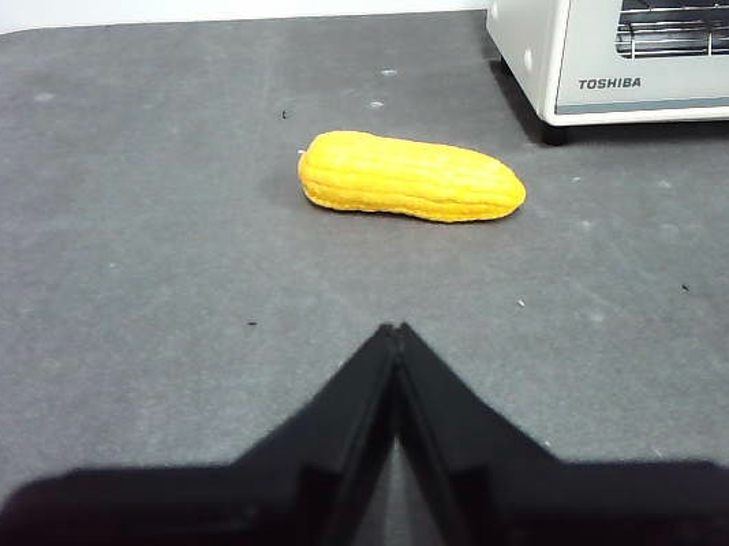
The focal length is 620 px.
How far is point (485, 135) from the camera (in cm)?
46.1
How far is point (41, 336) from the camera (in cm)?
29.6
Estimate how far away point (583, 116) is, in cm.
41.2
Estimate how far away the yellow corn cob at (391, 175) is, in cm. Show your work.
Real span ≈ 13.3 cm
Edges: (299, 165), (524, 191)
Span in pixels = √((524 − 299)² + (191 − 165)²) = 226 px
Distance from the camera = focal length × real span ÷ span in pixels = 620 × 13.3 ÷ 226 = 36.5 cm
